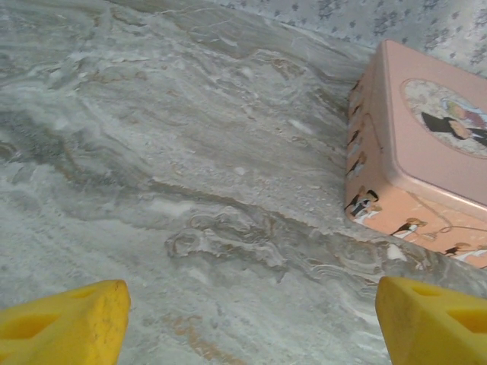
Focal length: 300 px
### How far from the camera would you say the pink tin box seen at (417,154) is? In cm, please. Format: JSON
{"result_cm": 26.0}

